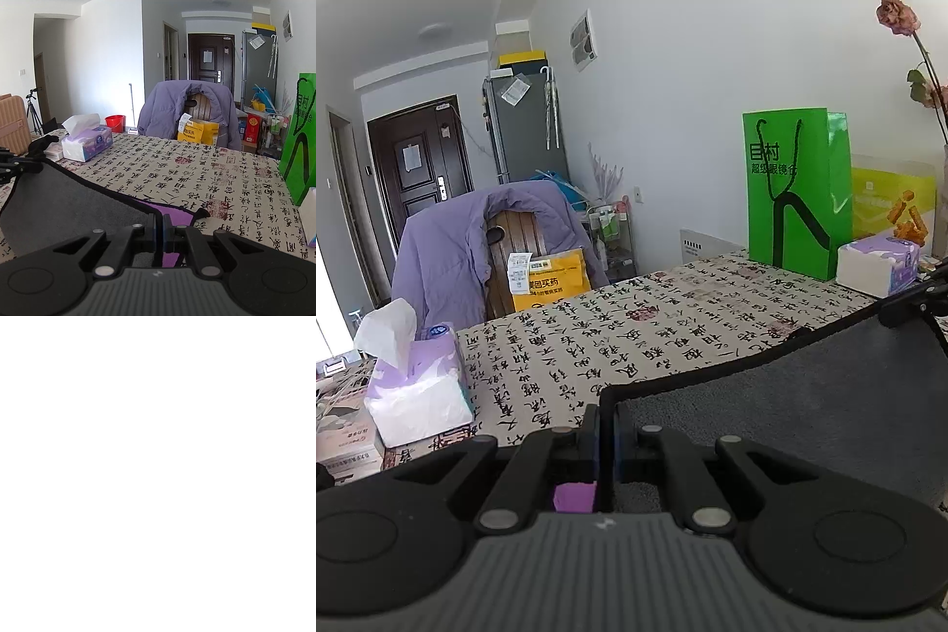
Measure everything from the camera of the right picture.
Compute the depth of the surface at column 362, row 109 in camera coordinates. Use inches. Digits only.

119.5

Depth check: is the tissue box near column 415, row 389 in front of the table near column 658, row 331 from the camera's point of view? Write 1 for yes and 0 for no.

1

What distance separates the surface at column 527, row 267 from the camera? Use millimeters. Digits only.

759

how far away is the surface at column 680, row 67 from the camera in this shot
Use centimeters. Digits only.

120.5

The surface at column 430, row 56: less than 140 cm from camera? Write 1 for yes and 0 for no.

0

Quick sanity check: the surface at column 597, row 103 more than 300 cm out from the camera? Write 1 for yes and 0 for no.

0

